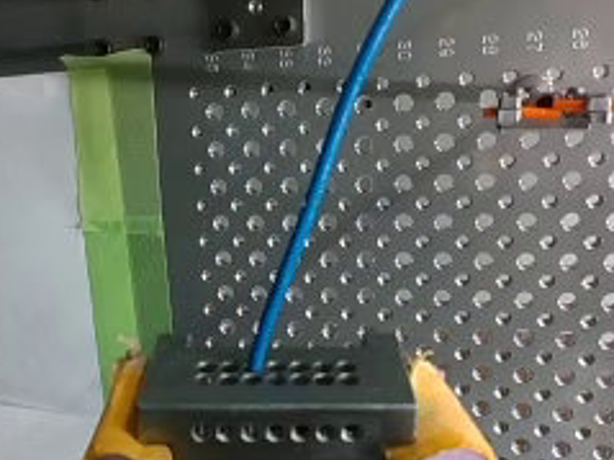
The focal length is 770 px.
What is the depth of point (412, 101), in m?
0.385
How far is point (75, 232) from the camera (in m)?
0.455
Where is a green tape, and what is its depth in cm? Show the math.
Pixel: (109, 78)
Edge pixels: (108, 58), (136, 340)
Size in pixels = sqrt((136 - 108)**2 + (340 - 58)**2) = 283 px
Physical size ~ 16.1 cm
Distance = focal length * physical size / size in pixels = 770 * 16.1 / 283 = 43.8 cm
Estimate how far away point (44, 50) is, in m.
0.435
